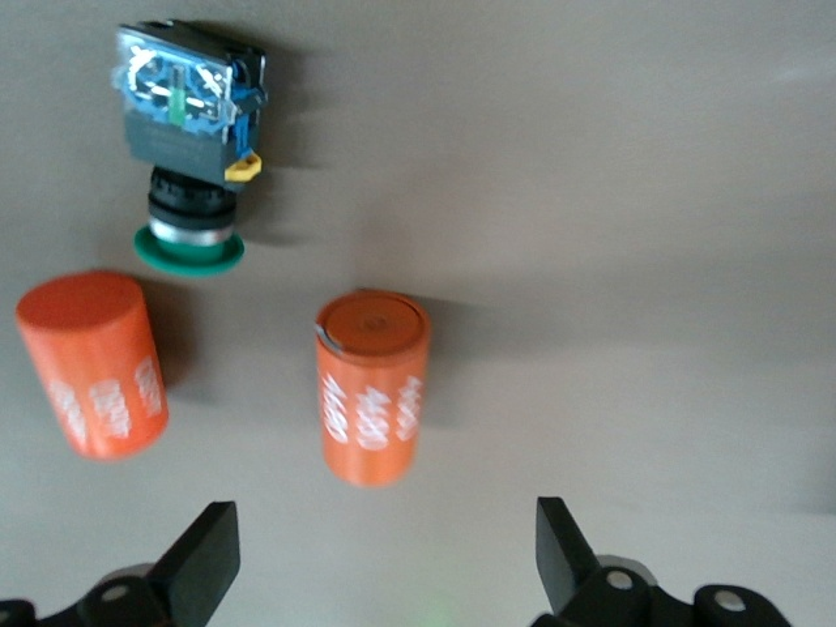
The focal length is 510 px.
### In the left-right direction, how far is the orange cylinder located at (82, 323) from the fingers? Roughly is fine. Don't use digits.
Left: one hundred twenty-seven millimetres.

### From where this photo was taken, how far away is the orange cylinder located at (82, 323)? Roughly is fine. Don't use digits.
Two hundred three millimetres.

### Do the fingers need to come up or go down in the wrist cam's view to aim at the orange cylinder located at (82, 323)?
Up.

